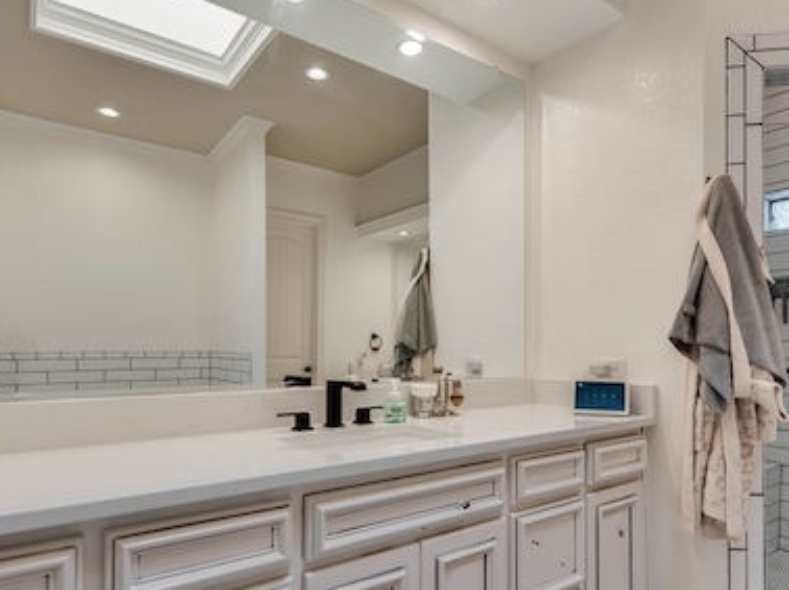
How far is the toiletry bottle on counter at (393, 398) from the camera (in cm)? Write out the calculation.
Endpoints: (394, 378), (394, 424)
True size ≈ 14.7 cm
Apparent size = 424 - 378 = 46 px
Focal length ≈ 530 px
Depth = focal length · true size / apparent size = 530 · 14.7 / 46 = 169.4 cm
